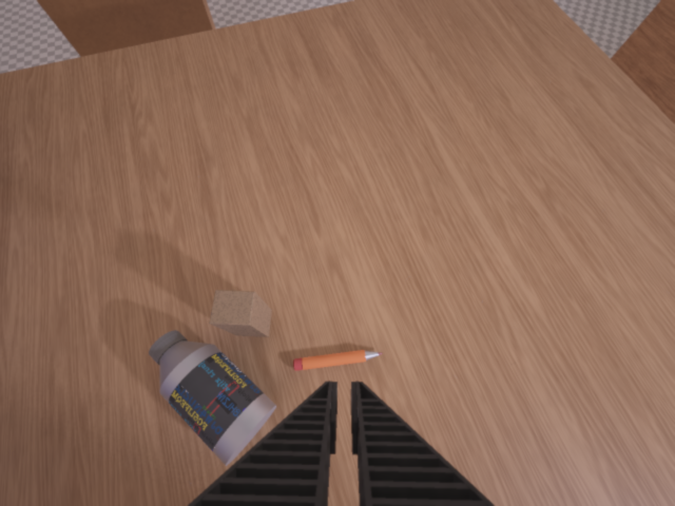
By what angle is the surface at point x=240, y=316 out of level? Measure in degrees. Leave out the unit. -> 0
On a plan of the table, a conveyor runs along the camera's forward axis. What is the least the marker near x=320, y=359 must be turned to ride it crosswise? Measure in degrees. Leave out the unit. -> 7
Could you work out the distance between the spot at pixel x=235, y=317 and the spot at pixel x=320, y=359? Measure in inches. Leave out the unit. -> 4
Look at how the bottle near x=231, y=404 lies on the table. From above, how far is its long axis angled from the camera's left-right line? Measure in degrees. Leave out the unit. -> 40
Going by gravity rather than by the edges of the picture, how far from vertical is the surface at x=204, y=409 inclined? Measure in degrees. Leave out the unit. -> 79
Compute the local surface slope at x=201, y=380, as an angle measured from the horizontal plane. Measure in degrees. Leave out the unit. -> 16
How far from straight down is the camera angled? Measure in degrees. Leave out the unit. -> 22
